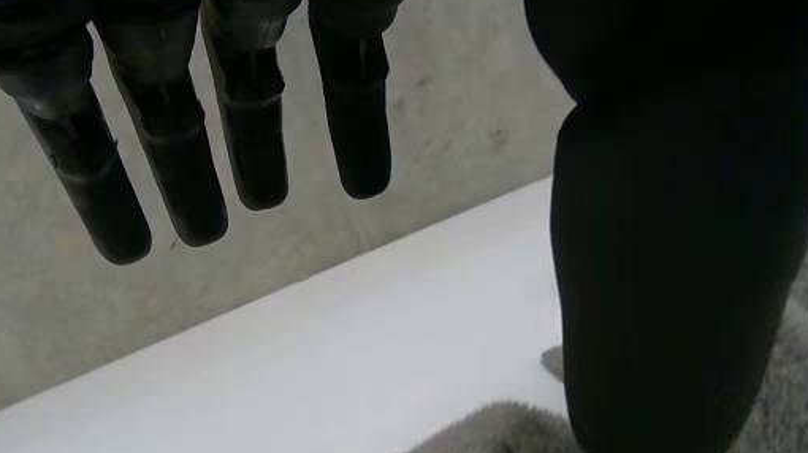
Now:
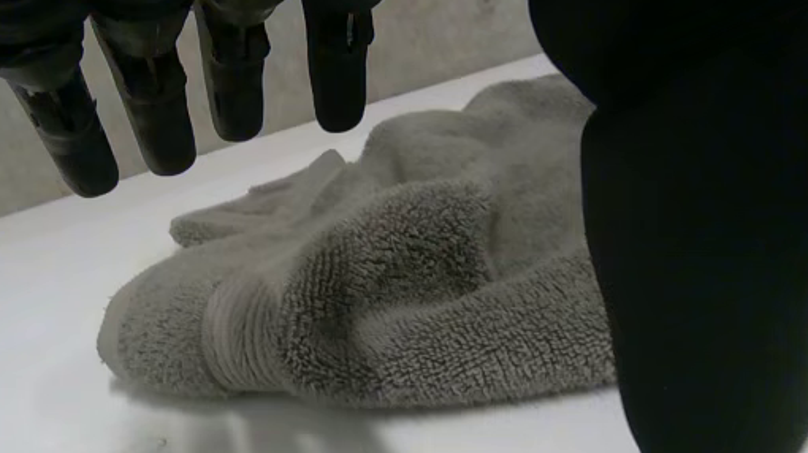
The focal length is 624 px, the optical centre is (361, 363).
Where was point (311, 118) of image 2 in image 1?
[339, 260]
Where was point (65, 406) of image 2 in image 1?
out of view
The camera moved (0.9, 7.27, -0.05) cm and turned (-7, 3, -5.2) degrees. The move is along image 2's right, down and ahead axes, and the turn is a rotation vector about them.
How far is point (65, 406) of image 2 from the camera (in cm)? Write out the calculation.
Same point in image 1: out of view, so can't triangulate
Depth ≈ 28.3 cm
